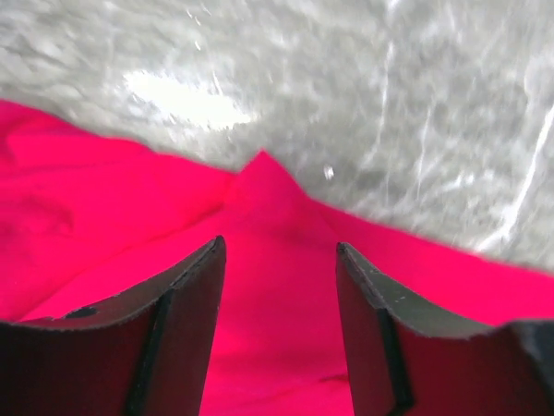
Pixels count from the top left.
**Question:** lateral delta fingertips to the fabric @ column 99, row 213
**Answer:** Left by 111 mm

**Question:** Please report the distance between the lens and the fabric.
**Answer:** 215 mm

